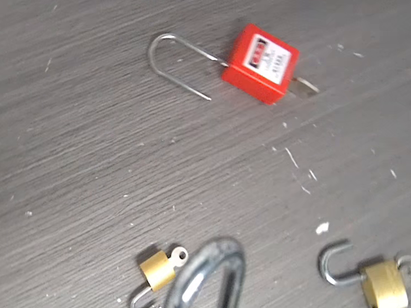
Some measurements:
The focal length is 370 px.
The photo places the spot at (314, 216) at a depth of 31.9 centimetres.
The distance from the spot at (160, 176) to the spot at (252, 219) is 7.8 centimetres.
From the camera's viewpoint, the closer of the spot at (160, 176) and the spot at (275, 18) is the spot at (160, 176).
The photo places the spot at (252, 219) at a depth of 29.7 centimetres.
